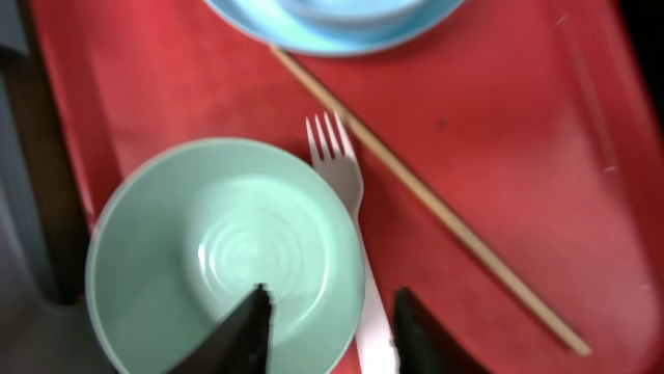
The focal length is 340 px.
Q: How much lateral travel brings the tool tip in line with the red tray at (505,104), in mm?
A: 99 mm right, more or less.
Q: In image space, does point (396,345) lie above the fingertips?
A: No.
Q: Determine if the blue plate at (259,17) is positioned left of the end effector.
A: yes
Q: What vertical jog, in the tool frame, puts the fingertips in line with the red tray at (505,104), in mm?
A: The gripper's vertical error to the red tray at (505,104), expressed in its own frame, is 31 mm up.
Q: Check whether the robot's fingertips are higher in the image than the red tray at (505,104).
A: No.
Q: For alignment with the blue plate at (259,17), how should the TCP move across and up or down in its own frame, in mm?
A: It's 40 mm left and 76 mm up in the gripper's frame.
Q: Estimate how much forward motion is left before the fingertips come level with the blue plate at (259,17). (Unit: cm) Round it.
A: Roughly 14 cm ahead of the tips.
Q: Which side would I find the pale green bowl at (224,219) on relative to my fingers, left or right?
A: Should be left.
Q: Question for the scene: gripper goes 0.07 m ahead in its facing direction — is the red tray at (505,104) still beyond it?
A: yes
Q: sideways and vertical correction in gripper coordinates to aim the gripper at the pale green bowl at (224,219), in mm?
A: Move 60 mm left and 27 mm down.
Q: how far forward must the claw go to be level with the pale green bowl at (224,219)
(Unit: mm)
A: I'd say 90 mm.
